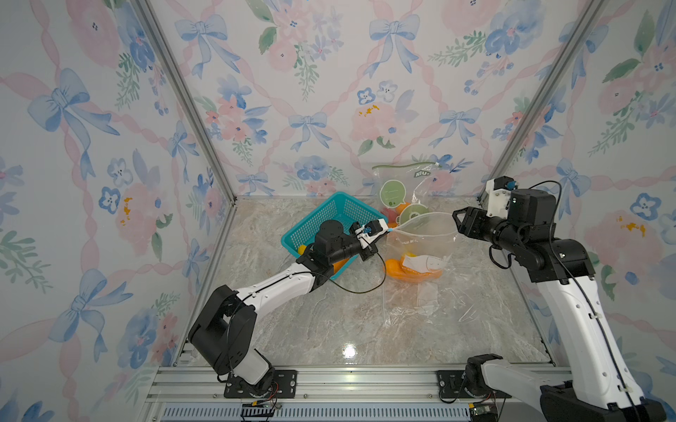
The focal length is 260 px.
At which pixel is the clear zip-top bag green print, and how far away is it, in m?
(397, 185), 0.975 m
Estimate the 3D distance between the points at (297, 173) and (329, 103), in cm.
34.7
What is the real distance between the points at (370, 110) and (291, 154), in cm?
36.5
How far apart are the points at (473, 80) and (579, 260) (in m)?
0.702
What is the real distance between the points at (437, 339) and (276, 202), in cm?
85.7
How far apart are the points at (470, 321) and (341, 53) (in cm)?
95.8
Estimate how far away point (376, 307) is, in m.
0.904
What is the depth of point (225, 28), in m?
0.758
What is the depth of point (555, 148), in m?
0.842
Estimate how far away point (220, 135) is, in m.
1.021
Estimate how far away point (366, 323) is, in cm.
87.4
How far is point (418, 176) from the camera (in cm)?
98.3
